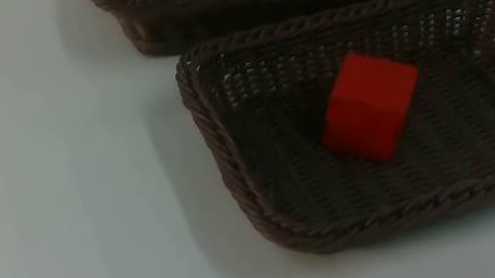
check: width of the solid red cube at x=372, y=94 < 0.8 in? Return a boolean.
False
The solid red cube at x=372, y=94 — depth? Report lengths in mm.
483 mm.
